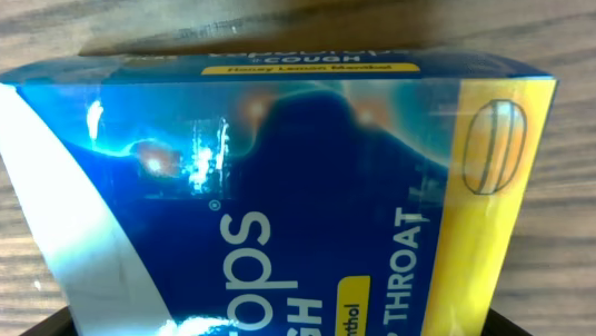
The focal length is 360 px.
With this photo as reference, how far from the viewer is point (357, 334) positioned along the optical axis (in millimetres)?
63

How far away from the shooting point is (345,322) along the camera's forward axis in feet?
0.20

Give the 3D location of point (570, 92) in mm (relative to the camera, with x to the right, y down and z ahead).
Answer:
(56, -15, 77)

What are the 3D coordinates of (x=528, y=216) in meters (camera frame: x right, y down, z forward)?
(0.055, 0.012, 0.090)

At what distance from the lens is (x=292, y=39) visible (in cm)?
7.2

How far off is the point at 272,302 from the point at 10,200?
0.08 meters

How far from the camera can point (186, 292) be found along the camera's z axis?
2.34 inches

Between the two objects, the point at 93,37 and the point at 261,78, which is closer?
the point at 261,78

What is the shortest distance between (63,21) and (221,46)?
33mm

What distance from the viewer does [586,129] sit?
0.08 m

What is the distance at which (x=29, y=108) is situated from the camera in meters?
0.05

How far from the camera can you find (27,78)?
50 millimetres

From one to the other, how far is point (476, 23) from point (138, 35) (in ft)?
0.22

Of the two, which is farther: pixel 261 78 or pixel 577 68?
pixel 577 68

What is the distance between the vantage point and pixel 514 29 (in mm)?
71

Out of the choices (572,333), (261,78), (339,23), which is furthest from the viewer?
(572,333)

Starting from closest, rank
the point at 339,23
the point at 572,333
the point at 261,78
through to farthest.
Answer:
the point at 261,78
the point at 339,23
the point at 572,333

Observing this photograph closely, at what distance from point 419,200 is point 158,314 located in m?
0.05

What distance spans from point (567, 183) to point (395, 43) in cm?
5.2

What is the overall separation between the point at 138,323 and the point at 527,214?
0.09 meters

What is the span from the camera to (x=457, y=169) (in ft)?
0.17

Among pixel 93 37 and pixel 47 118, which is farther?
pixel 93 37

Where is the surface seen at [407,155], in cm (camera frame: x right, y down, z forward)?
(1.5, -0.2, 5.1)
